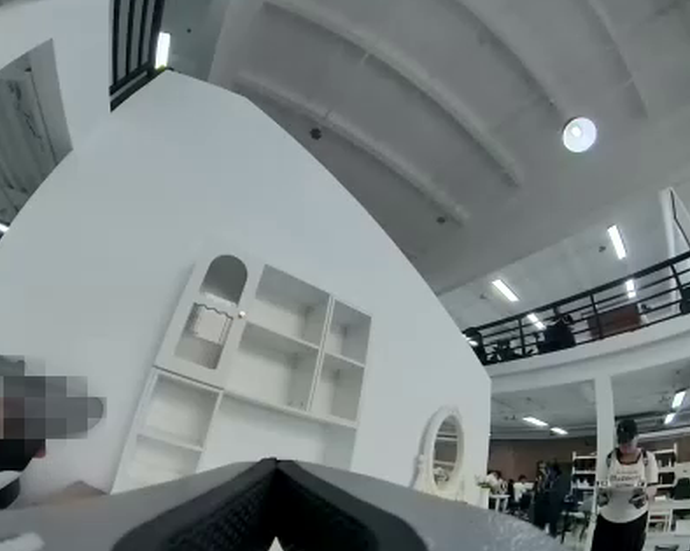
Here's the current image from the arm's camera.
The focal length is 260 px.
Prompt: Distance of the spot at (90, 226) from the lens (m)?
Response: 0.962 meters.

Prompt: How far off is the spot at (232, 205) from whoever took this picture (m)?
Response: 1.512 meters.

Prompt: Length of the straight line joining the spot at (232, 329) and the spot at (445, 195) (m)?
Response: 5.284 meters.

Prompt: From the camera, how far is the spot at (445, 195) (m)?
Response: 5.312 meters.

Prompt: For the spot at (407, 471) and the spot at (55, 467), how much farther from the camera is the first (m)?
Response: 1.035 meters.

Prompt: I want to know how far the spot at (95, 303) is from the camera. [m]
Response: 0.843 meters.

